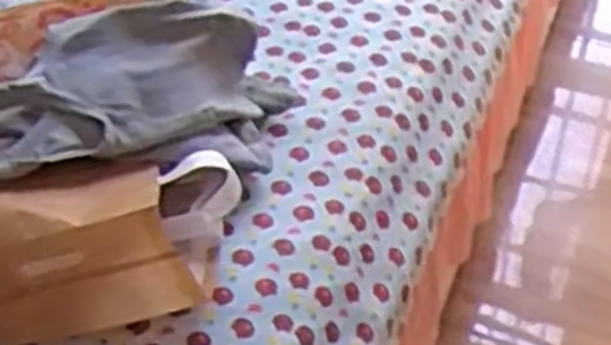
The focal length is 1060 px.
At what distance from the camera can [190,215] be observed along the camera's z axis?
995mm

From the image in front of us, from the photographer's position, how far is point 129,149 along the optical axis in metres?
0.982

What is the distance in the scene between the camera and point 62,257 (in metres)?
0.875

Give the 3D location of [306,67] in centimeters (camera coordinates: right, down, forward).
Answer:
(0.1, -12.2, 123.2)

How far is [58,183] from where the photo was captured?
0.944 metres

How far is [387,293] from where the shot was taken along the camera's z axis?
42.47 inches

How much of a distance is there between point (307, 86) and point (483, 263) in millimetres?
470

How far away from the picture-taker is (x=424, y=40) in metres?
1.265

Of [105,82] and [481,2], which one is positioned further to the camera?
[481,2]

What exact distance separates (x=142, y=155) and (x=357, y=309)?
260mm

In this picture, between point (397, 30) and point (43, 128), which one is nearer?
point (43, 128)

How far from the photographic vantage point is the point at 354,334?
1029 millimetres

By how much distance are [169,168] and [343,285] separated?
0.683 feet

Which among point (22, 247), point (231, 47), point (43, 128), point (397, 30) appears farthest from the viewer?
point (397, 30)

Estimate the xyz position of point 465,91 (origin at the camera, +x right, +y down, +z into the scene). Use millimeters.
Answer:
(192, -96, 1267)

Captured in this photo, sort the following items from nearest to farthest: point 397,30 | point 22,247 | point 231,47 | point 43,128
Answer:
point 22,247
point 43,128
point 231,47
point 397,30

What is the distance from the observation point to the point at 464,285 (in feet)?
5.062

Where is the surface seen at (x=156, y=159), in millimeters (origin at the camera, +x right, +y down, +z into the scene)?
(-139, -13, 986)

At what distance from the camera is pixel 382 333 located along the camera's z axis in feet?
3.481

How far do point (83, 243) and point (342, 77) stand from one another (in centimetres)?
44.1

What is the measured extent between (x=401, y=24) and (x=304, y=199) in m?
0.313

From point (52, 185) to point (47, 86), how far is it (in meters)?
0.098

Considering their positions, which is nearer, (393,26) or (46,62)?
(46,62)
